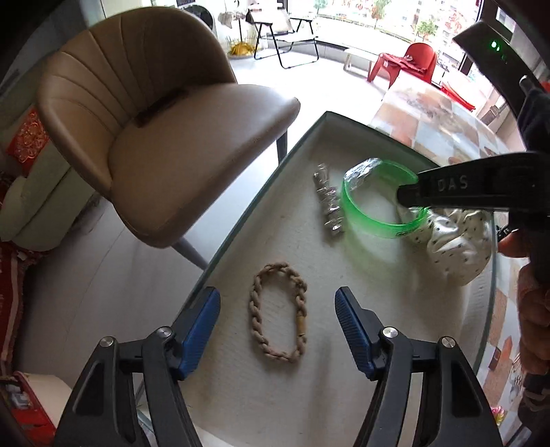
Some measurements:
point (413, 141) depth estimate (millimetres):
211
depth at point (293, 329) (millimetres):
129
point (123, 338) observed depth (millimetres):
615
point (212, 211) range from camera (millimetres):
825
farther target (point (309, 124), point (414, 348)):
point (309, 124)
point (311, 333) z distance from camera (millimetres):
127
